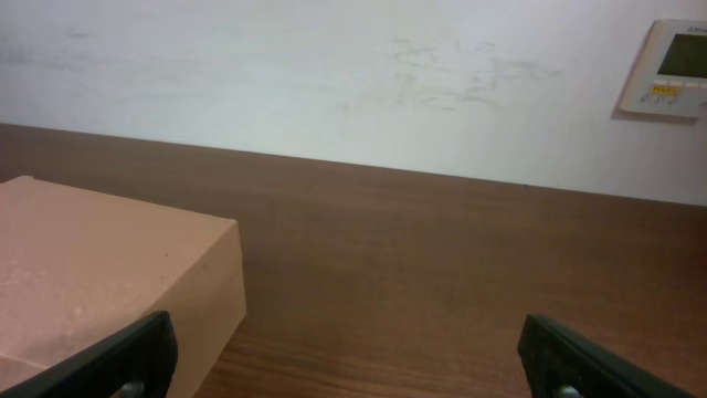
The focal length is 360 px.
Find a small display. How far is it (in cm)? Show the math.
Location: (686, 56)
Endpoints: (682, 75), (685, 34)
Span in the image = sqrt((685 - 682)^2 + (75 - 34)^2) = 41 px
Actual span ≈ 5.4 cm
Depth = focal length * actual span / span in the image = 360 * 5.4 / 41 = 47.4 cm
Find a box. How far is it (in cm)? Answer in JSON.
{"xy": [112, 259], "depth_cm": 21.9}
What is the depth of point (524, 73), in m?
0.54
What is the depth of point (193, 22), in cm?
55.8
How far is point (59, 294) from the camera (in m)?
0.19
